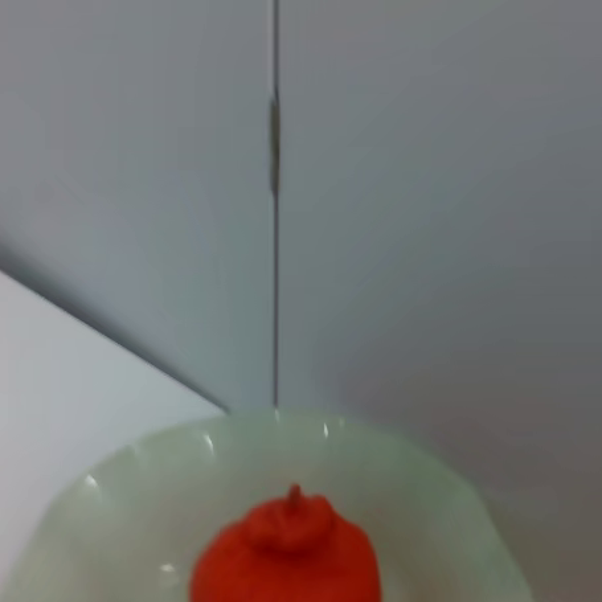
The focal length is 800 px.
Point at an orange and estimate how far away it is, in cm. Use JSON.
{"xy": [289, 577], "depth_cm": 34.4}
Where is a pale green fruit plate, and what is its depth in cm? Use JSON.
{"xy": [453, 528], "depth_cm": 38.3}
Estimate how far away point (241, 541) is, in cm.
34.9
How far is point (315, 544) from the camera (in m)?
0.347
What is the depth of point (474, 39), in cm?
30.0
